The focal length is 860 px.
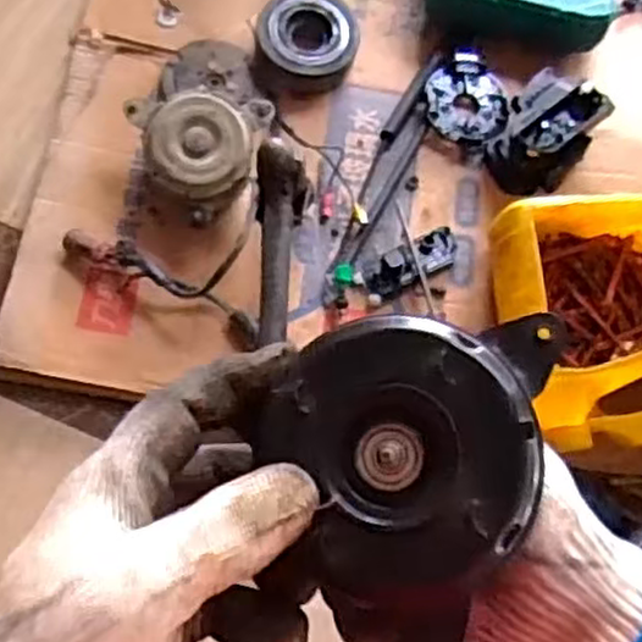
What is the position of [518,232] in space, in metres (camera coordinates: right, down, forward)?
(0.174, -0.078, 0.770)

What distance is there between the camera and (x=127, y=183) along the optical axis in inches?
33.12

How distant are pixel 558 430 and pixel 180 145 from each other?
419mm

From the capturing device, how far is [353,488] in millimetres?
277

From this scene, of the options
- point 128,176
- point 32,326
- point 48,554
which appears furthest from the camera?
point 128,176

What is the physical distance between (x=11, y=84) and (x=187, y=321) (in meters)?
0.32

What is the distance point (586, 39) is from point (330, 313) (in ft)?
1.30

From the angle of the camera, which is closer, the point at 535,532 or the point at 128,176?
the point at 535,532

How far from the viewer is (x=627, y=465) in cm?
83.1

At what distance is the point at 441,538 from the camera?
270 millimetres

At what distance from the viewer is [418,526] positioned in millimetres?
271

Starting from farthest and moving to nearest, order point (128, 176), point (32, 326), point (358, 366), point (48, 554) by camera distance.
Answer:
point (128, 176)
point (32, 326)
point (358, 366)
point (48, 554)

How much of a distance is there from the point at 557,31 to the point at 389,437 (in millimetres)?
736

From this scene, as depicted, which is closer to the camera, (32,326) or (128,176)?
(32,326)

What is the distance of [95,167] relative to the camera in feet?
2.76

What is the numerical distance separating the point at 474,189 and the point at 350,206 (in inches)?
5.03

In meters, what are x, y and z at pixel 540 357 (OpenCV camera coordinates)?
(0.077, 0.013, 0.307)

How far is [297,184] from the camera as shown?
0.78 metres

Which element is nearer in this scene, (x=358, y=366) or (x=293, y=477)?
(x=293, y=477)

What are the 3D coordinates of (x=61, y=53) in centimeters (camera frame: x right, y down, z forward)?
(-26.8, -27.6, 89.1)

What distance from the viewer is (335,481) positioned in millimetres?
278

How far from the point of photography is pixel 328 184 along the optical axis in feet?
2.82

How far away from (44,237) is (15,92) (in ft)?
0.58
